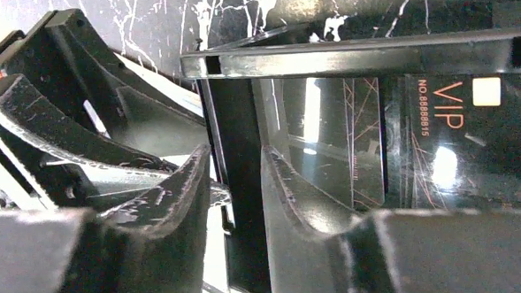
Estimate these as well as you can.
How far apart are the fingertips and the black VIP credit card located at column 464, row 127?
3.8 in
